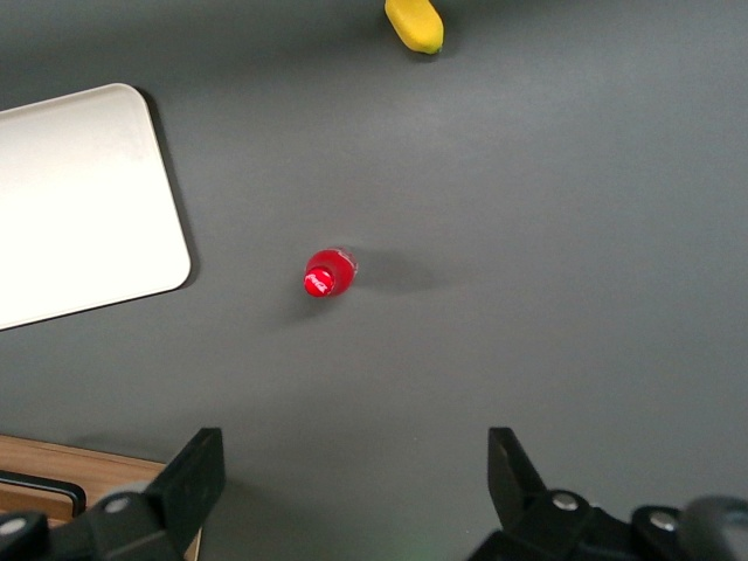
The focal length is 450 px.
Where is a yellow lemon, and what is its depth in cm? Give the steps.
Pixel: (415, 23)
Endpoints: (393, 27), (443, 27)
Size in the image = 443 - 393 = 50 px
True size ≈ 5.9 cm
Distance from the camera = focal length × true size / size in the image = 450 × 5.9 / 50 = 53.1 cm
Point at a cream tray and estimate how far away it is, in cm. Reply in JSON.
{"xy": [82, 199], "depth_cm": 58.4}
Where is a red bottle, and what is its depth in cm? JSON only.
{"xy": [329, 275], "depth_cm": 46.9}
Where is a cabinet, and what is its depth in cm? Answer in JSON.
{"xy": [111, 482], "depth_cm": 59.1}
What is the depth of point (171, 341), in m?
0.612
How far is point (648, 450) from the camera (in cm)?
61.8
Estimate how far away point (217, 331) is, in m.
0.606
